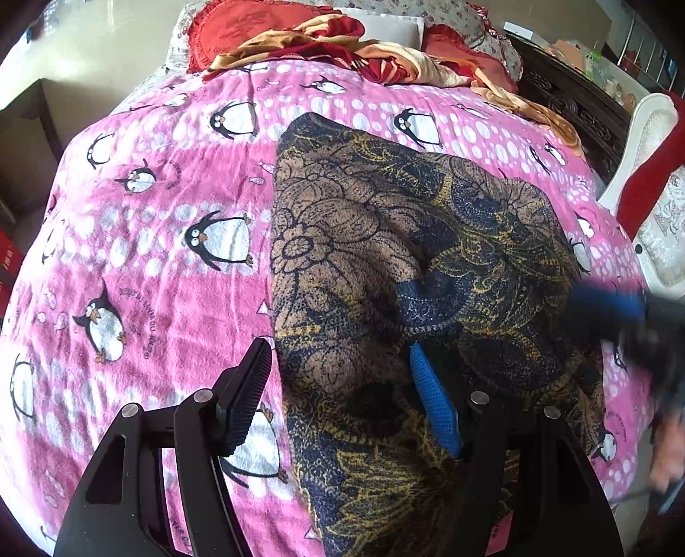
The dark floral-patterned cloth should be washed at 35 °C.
[request] How far would I have to move to get from the pink penguin blanket at (161, 223) to the spot at pixel (189, 412) in a straight line (cm)?
[reply] 16.3 cm
[request] What's the depth of the pink penguin blanket at (161, 223) in this frame (cm)?
[reply] 16.8 cm
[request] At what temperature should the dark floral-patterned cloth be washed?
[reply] The dark floral-patterned cloth should be washed at 35 °C.
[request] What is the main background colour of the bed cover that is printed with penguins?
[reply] Pink
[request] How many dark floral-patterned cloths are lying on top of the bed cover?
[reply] There is one dark floral-patterned cloth on top of the bed cover.
[request] the spot at pixel (404, 199) or the spot at pixel (189, 412) nearer to camera
[reply] The spot at pixel (189, 412)
[request] Verify: the spot at pixel (231, 121) has smaller depth from the camera than the spot at pixel (398, 330). (yes/no)
[reply] No
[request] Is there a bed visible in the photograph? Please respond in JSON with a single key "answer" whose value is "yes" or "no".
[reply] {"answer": "yes"}
